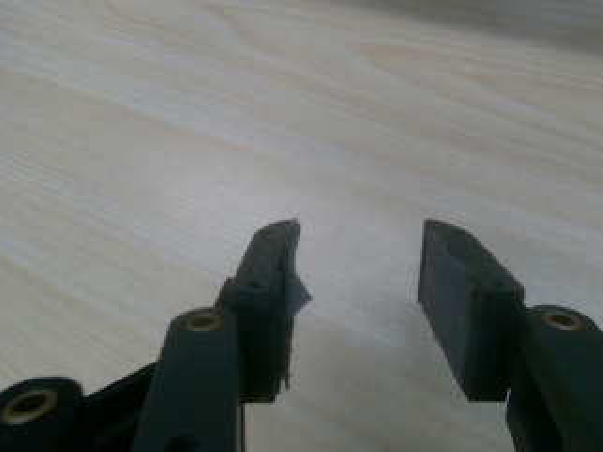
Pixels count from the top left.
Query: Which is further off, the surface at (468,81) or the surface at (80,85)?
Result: Of the surface at (468,81) and the surface at (80,85), the one sitting further away is the surface at (80,85).
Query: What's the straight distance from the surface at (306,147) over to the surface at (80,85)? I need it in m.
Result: The estimated distance from the surface at (80,85) to the surface at (306,147) is 0.123 m.
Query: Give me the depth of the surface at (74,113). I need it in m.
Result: The surface at (74,113) appears at a camera distance of 0.197 m.
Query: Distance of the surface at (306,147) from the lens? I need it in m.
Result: The estimated depth of the surface at (306,147) from the camera is 0.165 m.
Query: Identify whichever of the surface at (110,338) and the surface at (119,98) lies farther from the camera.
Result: In this photo, of the surface at (110,338) and the surface at (119,98), the more distant one is the surface at (119,98).
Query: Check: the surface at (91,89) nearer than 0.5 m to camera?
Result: Yes.
